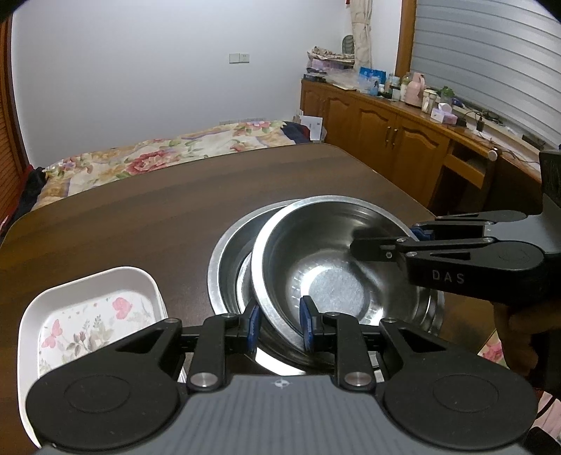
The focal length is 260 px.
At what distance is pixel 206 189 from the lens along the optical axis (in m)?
0.346

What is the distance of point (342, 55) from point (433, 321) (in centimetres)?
219.2

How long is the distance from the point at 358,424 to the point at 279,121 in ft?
5.041

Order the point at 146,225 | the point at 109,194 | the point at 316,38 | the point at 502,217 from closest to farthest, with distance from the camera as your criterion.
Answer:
the point at 502,217
the point at 146,225
the point at 109,194
the point at 316,38

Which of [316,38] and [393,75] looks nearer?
[393,75]

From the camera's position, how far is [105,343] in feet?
0.491

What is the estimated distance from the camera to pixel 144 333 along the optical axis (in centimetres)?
8.2

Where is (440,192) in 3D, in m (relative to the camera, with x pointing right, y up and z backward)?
(0.824, 0.268, -1.177)

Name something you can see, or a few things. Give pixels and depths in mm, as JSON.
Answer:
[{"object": "wider steel bowl", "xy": [228, 259], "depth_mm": 178}, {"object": "dark wooden table", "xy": [147, 217], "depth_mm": 294}, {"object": "white rectangular floral dish", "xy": [88, 315], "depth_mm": 164}, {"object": "flowered bed", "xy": [168, 154], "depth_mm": 1066}]

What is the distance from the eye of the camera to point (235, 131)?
1281 millimetres

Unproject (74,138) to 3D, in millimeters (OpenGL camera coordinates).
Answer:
(-1594, 805, -1384)

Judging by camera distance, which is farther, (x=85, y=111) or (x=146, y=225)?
(x=85, y=111)

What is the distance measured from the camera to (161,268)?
0.766ft

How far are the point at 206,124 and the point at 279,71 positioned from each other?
2.446 feet

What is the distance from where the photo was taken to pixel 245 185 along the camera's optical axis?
0.359 metres

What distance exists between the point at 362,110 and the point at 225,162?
137.7 cm

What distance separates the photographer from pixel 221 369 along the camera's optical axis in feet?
0.214

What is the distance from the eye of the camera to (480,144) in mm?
887
